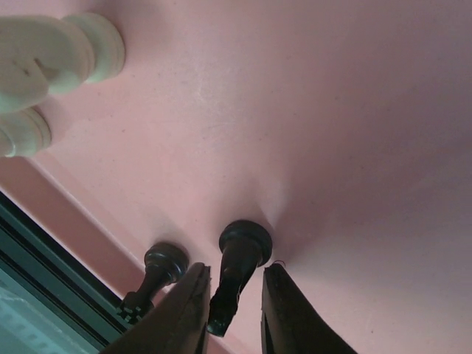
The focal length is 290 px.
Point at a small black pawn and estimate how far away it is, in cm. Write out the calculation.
Position in the image: (245, 241)
Edges: (210, 305), (258, 224)
Span in the image = √((258 - 210)² + (305 - 224)²) = 94 px
Real span ≈ 2.9 cm
Distance = focal length × real span / span in the image = 290 × 2.9 / 94 = 8.9 cm
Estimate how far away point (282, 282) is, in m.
0.076
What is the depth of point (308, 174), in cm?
8.0
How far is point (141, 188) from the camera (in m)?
0.100
